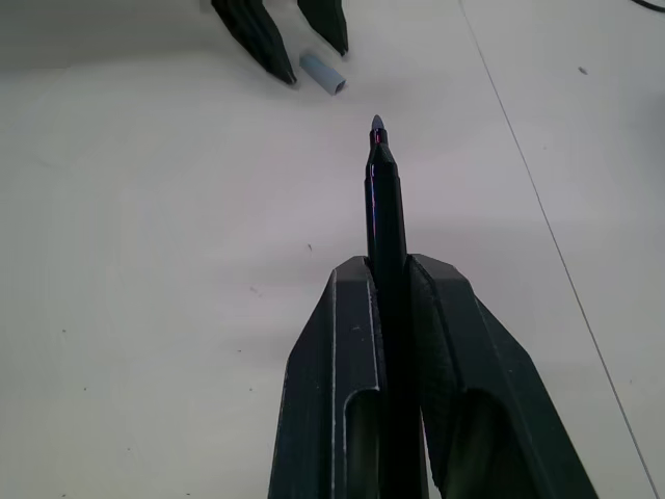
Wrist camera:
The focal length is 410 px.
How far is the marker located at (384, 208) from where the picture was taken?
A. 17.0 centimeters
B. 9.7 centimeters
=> B. 9.7 centimeters
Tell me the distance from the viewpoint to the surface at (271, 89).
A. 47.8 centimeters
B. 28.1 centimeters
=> B. 28.1 centimeters
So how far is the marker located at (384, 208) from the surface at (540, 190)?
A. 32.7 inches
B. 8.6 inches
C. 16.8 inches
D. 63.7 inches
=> B. 8.6 inches
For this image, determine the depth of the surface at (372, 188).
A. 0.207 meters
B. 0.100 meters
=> B. 0.100 meters
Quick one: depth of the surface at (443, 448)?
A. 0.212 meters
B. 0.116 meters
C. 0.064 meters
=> C. 0.064 meters
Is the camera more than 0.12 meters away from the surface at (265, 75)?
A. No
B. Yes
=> B. Yes
